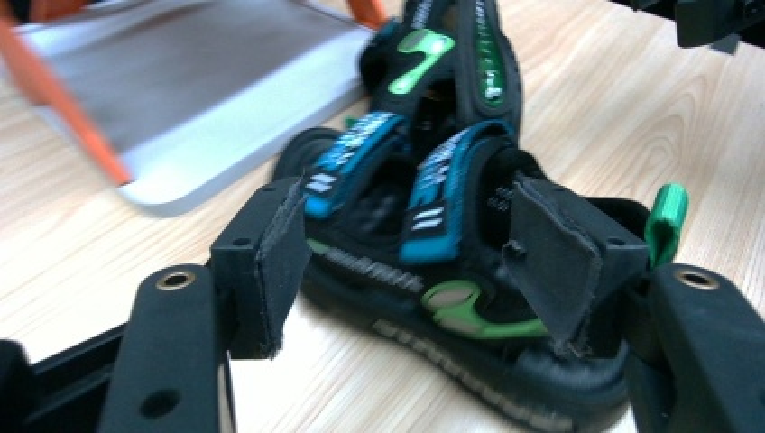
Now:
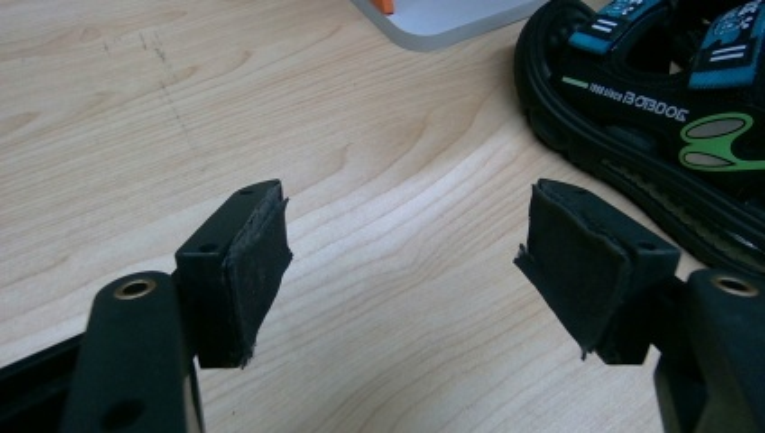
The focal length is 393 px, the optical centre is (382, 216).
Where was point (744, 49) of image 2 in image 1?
[440, 214]
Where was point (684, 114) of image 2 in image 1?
[420, 280]
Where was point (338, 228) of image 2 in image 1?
out of view
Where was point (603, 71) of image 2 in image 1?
[335, 234]
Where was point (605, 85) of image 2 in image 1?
[344, 249]
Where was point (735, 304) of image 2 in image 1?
on the gripper
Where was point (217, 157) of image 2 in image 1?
out of view
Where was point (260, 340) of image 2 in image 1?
out of view
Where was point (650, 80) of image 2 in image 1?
[379, 243]
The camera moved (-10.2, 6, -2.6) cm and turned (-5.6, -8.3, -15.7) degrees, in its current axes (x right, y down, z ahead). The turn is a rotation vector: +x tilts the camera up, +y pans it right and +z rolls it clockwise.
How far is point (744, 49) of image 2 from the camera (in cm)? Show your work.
Match in image 1: (440, 214)
Lens distortion: small
Corrected for the turn = (440, 214) rotated by (5.6, 8.3, 15.7) degrees = (503, 200)
Disparity in x = 503 - 744 = -241 px
Pixels from centre = 503 - 382 = 121 px
Depth = (focal length * move right - pixels from centre * move ahead) / disparity = (393 * (-10.2) - 121 * (-2.6)) / (-241) = (-4008.6 - (-314.6)) / (-241) = -3694 / (-241) = 15.3 cm
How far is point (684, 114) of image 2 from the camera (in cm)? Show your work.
Match in image 1: (420, 280)
Lens distortion: small
Corrected for the turn = (420, 280) rotated by (5.6, 8.3, 15.7) degrees = (463, 258)
Disparity in x = 463 - 684 = -221 px
Pixels from centre = 463 - 382 = 81 px
Depth = (focal length * move right - pixels from centre * move ahead) / disparity = (393 * (-10.2) - 81 * (-2.6)) / (-221) = (-4008.6 - (-210.6)) / (-221) = -3798 / (-221) = 17.2 cm
